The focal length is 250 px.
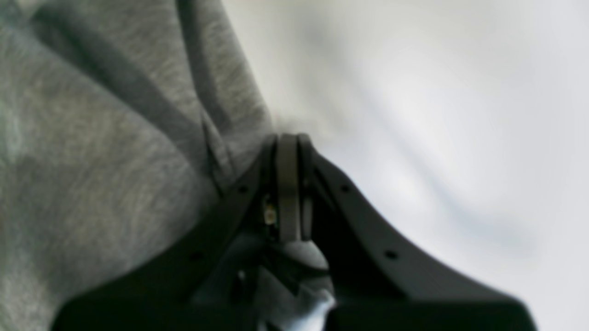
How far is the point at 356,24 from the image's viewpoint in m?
0.103

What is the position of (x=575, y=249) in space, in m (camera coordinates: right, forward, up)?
(0.114, 0.100, -0.034)

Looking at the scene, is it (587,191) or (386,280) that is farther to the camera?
(587,191)

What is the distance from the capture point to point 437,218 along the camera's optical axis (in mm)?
108

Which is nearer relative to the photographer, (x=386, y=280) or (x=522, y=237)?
(x=386, y=280)

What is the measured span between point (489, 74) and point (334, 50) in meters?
0.062

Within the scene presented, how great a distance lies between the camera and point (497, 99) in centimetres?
9.9

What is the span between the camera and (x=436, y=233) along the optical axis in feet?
0.357

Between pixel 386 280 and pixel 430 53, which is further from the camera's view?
pixel 430 53

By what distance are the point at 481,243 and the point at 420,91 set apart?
0.228ft

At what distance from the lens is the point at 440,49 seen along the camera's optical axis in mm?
100

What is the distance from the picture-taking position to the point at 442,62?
0.328 ft

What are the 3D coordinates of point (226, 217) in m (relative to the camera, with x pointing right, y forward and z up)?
(-0.019, 0.071, -0.015)

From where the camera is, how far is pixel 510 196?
102mm

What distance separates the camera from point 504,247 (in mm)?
105

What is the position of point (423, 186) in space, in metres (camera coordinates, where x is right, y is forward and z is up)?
(0.055, 0.107, -0.009)

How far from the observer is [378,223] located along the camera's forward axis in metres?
0.068

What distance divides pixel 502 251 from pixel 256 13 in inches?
5.74

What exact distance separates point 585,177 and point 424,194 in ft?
0.196

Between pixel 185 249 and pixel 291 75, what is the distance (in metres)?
0.082

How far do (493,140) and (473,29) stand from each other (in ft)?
0.147
